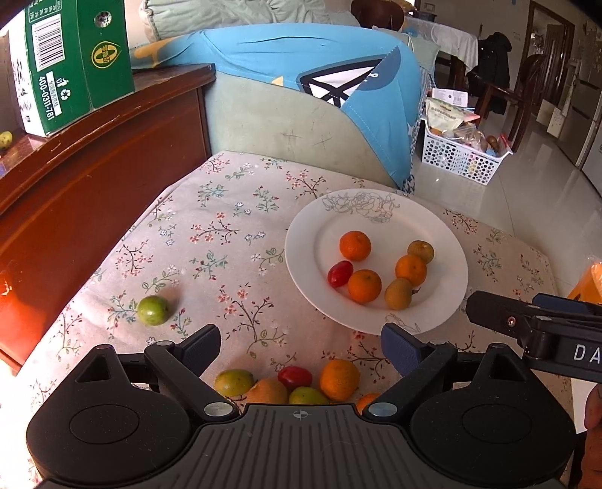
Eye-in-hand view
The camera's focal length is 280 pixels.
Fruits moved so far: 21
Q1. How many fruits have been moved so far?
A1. 21 fruits

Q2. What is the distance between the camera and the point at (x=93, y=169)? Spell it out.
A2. twenty-four centimetres

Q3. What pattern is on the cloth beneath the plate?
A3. It has a print of small flowers and leafy sprigs on a pale background.

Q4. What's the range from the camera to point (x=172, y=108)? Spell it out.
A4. thirty-two centimetres

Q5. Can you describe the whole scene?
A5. Small orange, red and green fruits are on a white plate and scattered on a flower-printed cloth, with a black gripper in the foreground. A green box sits on a reddish-brown wooden surface at the left, and a blue cloth is draped behind the plate. Farther back are a white basket full of items, a dark wooden chair and a shiny tiled floor.

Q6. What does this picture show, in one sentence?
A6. A black gripper is in front of a cloth-covered surface holding a white plate of small fruits, with more fruits lying loose on the cloth.

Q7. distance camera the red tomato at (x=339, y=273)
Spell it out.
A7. twenty-six centimetres

